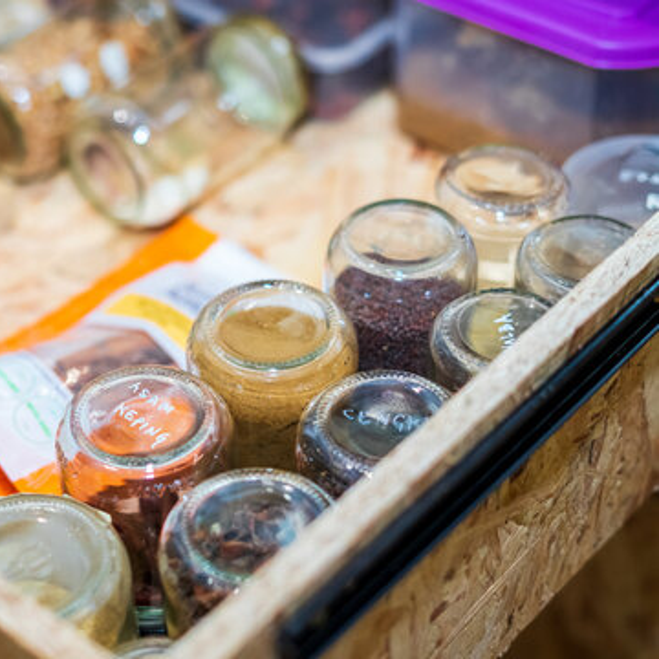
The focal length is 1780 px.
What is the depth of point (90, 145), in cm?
86.5
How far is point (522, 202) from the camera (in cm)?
72.3
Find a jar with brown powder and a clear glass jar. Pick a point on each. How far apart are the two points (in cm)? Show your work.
Jar with brown powder: at (270, 361), depth ≈ 64.0 cm
Clear glass jar: at (141, 454), depth ≈ 61.1 cm
Gap across the image ≈ 5.5 cm
Depth gap = 64.0 - 61.1 = 2.9 cm
Distance = sqrt(gap across the image^2 + depth gap^2) = sqrt(5.5^2 + 2.9^2) = 6.2 cm
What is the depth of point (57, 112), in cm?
87.8
